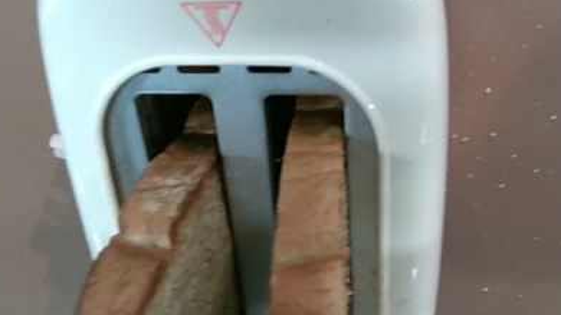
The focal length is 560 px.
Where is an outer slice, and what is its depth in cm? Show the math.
Pixel: (309, 285)
Opposite edges: (271, 299), (348, 299)
Span in the image = 348 - 271 = 77 px
Real span: about 1.8 cm
Distance = focal length * real span / span in the image = 560 * 1.8 / 77 = 13.1 cm
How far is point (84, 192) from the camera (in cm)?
19.2
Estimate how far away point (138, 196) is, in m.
0.16
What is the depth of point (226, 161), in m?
0.18
